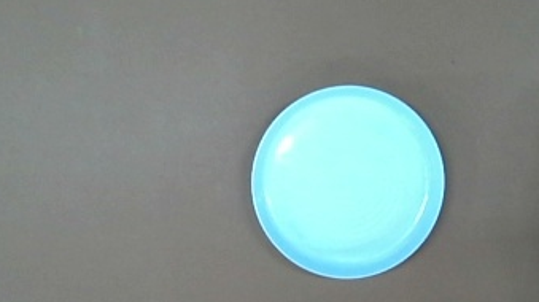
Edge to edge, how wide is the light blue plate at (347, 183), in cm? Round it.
19

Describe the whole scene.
A round, light blue plate sits on a plain grey-brown surface, right of centre in the view. It has a raised rim and a small bright glare near its upper left edge. The rest of the surface is empty.

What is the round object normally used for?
Serving or holding food

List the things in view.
A light blue plate on a grey-brown surface

